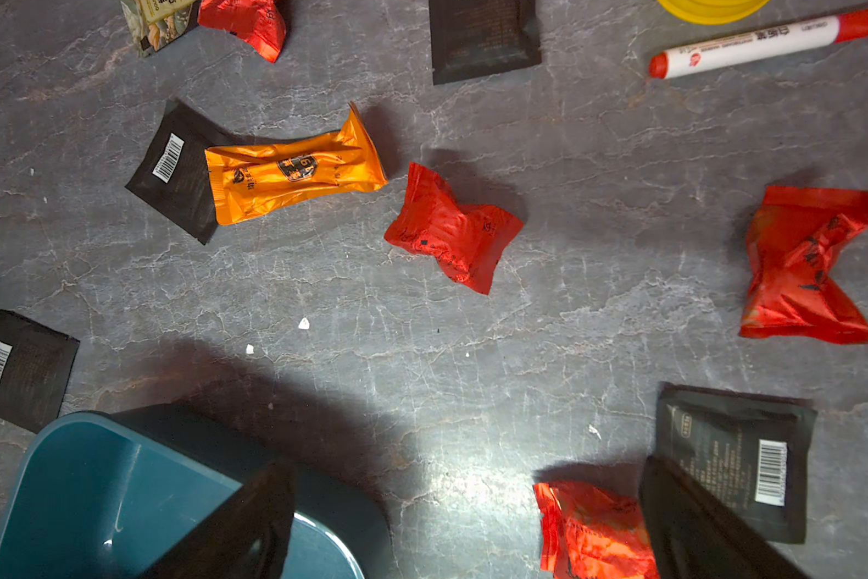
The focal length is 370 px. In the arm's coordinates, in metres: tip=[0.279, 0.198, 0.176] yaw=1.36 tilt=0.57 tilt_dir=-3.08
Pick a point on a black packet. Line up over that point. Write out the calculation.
Black packet: at (735, 439)
Where the gripper would land: (505, 372)
Gap right in the picture ~ 0.144 m
Gap up in the picture ~ -0.033 m
Picture right, in the arm's axes = (cos(yaw), sin(yaw)) = (cos(1.36), sin(1.36)) = (0.209, 0.978)
Picture up, in the arm's axes = (-sin(yaw), cos(yaw)) = (-0.978, 0.209)
Move = gap right * picture right + gap up * picture up = 0.144 * (0.209, 0.978) + (-0.033) * (-0.978, 0.209) = (0.062, 0.134) m
Goal = tip + move = (0.279, 0.198) + (0.062, 0.134) = (0.341, 0.332) m
Distance to move = sqrt(0.062**2 + 0.134**2) = 0.148 m
Lined up before the move (within 0.02 m)? 0.148 >= 0.02, so no
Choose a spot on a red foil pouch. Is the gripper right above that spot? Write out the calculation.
Red foil pouch: at (805, 224)
Where the gripper would land: (505, 372)
Gap right in the picture ~ 0.172 m
Gap up in the picture ~ 0.088 m
Picture right, in the arm's axes = (cos(yaw), sin(yaw)) = (cos(1.36), sin(1.36)) = (0.209, 0.978)
Picture up, in the arm's axes = (-sin(yaw), cos(yaw)) = (-0.978, 0.209)
Move = gap right * picture right + gap up * picture up = 0.172 * (0.209, 0.978) + 0.088 * (-0.978, 0.209) = (-0.050, 0.187) m
Goal = tip + move = (0.279, 0.198) + (-0.050, 0.187) = (0.229, 0.385) m
Distance to move = sqrt((-0.050)**2 + 0.187**2) = 0.194 m
Lined up (within 0.02 m)? 0.194 >= 0.02, so no
